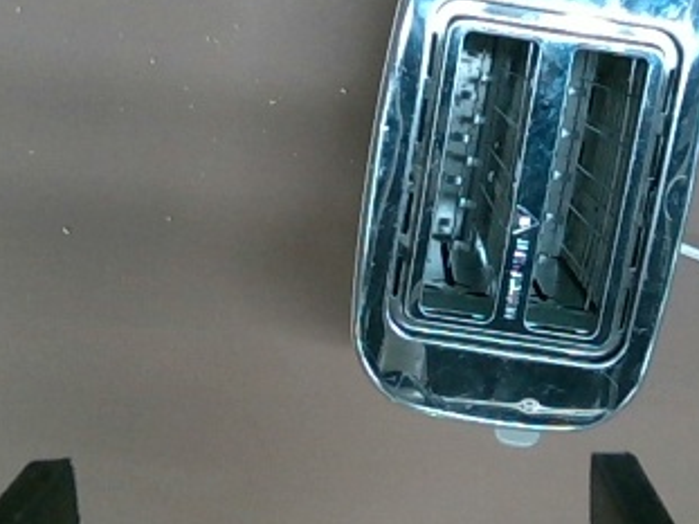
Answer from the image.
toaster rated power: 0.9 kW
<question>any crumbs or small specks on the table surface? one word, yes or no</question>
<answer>Yes</answer>
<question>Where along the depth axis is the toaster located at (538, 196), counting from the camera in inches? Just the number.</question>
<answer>16.3</answer>
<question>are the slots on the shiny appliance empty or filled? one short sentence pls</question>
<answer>Both slots are empty.</answer>
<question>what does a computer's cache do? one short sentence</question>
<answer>It keeps frequently used data close at hand so it can be accessed faster.</answer>
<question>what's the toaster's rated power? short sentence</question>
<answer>The toaster's rated power is 0.9 kW.</answer>
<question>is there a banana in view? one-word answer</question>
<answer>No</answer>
